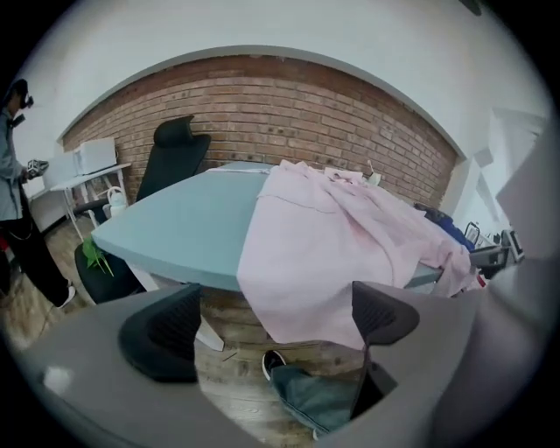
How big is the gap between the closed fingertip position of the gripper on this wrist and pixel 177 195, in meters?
0.195

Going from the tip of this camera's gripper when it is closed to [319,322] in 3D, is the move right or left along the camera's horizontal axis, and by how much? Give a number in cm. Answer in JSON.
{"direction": "right", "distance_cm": 2.7}

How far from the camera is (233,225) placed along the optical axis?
129 mm

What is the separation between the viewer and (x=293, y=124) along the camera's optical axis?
2.222 feet

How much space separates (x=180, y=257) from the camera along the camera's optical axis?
10.0 cm

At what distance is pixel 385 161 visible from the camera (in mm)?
762

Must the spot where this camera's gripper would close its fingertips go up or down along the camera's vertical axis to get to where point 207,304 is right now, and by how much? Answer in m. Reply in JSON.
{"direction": "down", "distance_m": 0.412}

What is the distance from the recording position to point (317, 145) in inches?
28.98

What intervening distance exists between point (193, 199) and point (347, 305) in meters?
0.210

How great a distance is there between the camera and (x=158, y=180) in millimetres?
565

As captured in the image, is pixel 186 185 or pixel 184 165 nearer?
pixel 186 185

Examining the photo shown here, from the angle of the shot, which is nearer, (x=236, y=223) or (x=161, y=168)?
(x=236, y=223)

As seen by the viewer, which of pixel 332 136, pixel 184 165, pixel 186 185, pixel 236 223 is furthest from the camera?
pixel 332 136

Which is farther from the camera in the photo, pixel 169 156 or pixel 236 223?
pixel 169 156

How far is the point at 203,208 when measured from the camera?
0.145 metres

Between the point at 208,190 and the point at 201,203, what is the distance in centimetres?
4.8

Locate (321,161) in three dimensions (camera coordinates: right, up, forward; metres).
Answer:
(0.271, 0.393, 0.784)

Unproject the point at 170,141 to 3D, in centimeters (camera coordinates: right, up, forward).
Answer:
(-62.3, 46.4, 55.3)

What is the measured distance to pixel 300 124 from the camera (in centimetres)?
67.7

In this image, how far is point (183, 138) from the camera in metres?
0.533

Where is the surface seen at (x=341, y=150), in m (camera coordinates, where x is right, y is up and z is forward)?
(0.403, 0.463, 0.747)

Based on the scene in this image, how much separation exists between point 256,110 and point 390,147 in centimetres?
94.6

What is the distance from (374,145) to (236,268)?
1.078 meters

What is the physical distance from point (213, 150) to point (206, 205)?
0.805 meters

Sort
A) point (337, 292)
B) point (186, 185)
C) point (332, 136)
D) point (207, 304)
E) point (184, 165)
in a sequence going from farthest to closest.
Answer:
1. point (332, 136)
2. point (207, 304)
3. point (184, 165)
4. point (186, 185)
5. point (337, 292)

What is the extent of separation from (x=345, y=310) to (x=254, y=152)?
2.824 feet

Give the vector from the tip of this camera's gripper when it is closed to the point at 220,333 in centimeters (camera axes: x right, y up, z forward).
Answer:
(-30.3, -50.3, 39.9)
